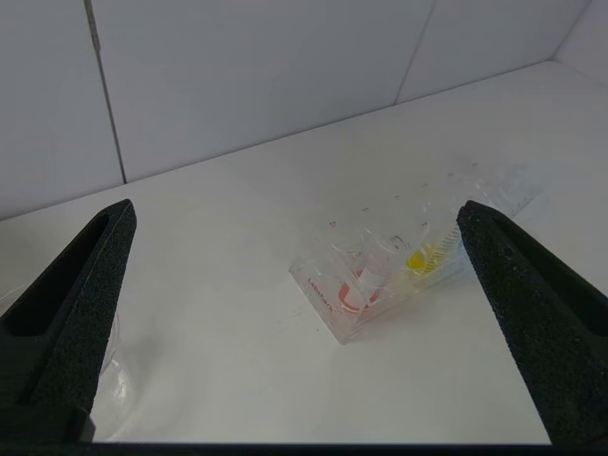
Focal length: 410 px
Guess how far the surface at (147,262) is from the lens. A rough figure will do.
38 centimeters

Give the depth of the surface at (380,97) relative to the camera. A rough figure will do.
59 centimeters

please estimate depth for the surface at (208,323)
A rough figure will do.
35 centimeters

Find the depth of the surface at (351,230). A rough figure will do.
38 centimeters

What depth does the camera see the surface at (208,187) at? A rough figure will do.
45 centimeters

